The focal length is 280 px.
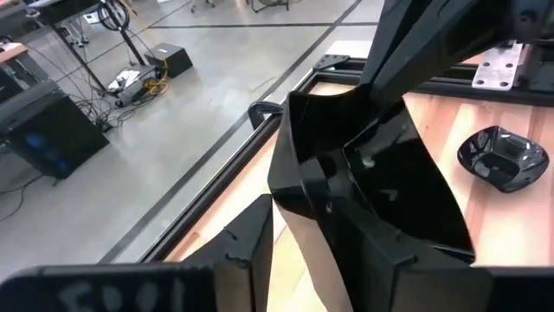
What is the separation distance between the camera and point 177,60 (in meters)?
3.05

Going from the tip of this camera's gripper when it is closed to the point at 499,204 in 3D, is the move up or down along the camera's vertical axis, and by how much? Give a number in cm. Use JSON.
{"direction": "down", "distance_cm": 3.3}

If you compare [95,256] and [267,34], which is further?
[267,34]

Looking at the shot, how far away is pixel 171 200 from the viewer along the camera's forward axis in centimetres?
174.6

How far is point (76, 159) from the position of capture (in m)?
2.26

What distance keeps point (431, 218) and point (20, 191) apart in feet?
10.04

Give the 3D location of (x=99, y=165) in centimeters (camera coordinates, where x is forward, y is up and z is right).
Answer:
(224.6, -5.3, -144.8)

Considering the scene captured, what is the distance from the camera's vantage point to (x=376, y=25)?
266.2cm

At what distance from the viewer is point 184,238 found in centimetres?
40.4

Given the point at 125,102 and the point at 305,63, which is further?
the point at 125,102

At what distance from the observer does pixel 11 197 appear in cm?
223.0

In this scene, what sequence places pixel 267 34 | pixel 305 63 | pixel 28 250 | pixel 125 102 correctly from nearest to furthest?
1. pixel 28 250
2. pixel 305 63
3. pixel 125 102
4. pixel 267 34

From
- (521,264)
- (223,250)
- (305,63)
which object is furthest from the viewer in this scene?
(305,63)

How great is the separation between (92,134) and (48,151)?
327mm

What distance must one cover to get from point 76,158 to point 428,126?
2.62 m

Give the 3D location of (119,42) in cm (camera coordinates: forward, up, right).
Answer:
(418.4, 174.0, -241.5)

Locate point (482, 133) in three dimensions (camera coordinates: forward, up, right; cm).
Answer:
(36.2, 3.3, 26.5)

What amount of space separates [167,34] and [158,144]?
2737 millimetres

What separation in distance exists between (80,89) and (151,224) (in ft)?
7.85

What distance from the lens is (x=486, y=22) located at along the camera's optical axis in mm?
121

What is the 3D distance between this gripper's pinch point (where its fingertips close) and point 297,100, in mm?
44

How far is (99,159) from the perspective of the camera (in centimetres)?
230.2

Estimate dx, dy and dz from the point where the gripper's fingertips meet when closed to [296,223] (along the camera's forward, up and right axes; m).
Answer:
(0.002, -0.007, -0.003)

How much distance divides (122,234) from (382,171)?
1857mm

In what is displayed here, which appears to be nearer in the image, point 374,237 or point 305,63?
point 374,237

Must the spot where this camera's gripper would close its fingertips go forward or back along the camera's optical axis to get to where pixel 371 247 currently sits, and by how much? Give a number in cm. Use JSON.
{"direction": "back", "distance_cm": 3.9}

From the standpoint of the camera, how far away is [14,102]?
6.841 feet
